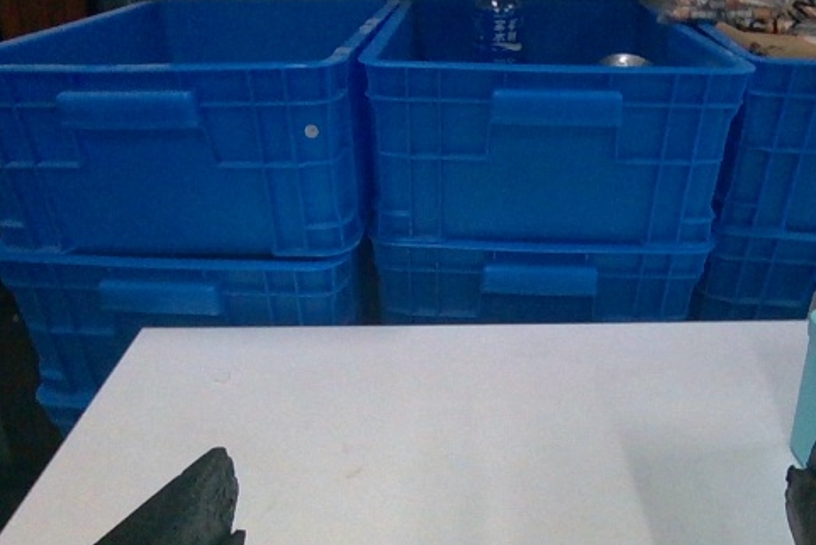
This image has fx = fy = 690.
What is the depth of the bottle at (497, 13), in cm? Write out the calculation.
Actual size ≈ 5.8 cm
Endpoints: (474, 13), (521, 13)
Apparent size = 521 - 474 = 47 px
Distance = focal length · actual size / apparent size = 690 · 5.8 / 47 = 85.1 cm
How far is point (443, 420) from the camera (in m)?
0.492
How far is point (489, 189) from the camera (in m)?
0.596
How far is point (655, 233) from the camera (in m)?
0.616
